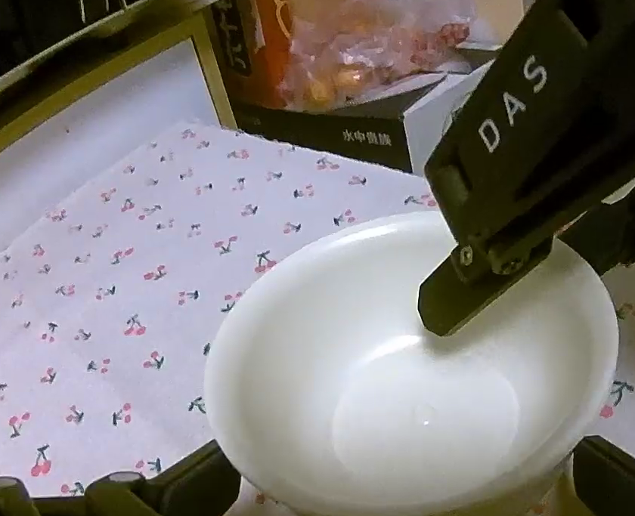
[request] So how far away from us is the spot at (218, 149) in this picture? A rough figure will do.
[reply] 43 cm.
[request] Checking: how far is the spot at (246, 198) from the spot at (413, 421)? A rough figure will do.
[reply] 22 cm.
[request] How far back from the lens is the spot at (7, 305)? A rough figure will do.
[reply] 35 cm.
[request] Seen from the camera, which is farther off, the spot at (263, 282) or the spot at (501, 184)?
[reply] The spot at (263, 282).
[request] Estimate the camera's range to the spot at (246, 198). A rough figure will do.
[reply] 36 cm.
